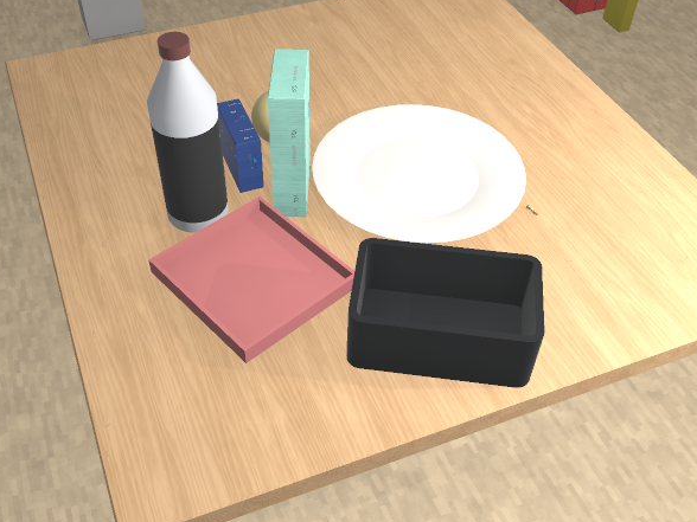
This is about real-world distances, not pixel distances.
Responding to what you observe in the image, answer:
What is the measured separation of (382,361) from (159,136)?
31.7cm

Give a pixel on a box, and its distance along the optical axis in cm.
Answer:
[241, 146], 91.5 cm

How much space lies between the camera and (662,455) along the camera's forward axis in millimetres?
1631

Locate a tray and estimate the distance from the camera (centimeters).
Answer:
(253, 277), 86.8 centimeters

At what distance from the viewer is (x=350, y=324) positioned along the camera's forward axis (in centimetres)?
75.6

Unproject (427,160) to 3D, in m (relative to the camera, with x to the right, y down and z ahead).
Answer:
(0.096, -0.122, 1.007)

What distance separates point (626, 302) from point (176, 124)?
493mm

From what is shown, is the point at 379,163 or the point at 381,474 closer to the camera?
the point at 379,163

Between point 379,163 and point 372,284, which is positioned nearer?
point 372,284

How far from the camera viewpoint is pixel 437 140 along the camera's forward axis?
1035 millimetres

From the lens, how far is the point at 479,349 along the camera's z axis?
2.459 feet

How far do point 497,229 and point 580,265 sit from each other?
0.10 meters

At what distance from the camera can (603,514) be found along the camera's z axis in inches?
60.61

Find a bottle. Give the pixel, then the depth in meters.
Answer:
[186, 139], 0.822 meters

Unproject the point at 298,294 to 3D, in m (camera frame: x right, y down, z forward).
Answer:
(-0.052, 0.034, 0.853)

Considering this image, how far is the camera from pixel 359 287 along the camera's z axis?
0.77m

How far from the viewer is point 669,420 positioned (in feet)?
5.53

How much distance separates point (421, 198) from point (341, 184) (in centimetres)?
9.4

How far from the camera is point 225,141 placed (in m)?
0.96

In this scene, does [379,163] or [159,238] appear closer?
[159,238]
